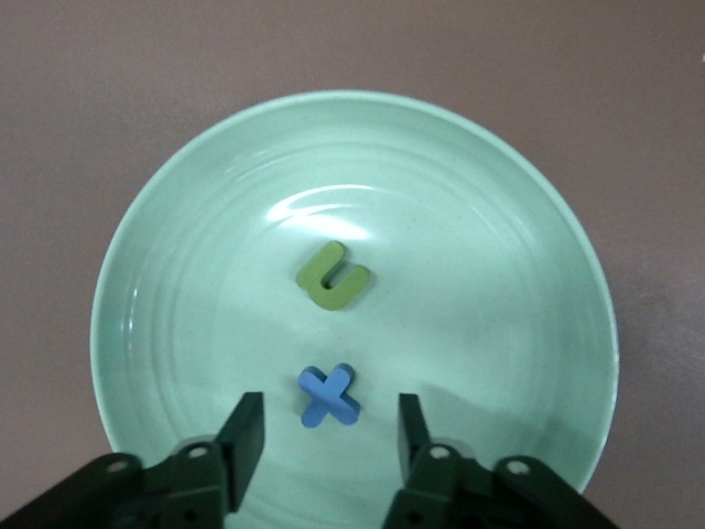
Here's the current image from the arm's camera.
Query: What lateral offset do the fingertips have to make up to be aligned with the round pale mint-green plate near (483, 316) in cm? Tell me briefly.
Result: For the round pale mint-green plate: 6.2 cm right.
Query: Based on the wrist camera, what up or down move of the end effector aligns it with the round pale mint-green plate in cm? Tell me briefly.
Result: 4.2 cm up relative to the gripper axis.
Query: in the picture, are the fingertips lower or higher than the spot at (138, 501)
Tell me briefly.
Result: In the picture, the fingertips appear higher than the spot at (138, 501).
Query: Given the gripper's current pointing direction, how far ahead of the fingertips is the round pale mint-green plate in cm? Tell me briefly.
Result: Roughly 1.3 cm ahead of the tips.
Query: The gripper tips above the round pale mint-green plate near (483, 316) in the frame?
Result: No.
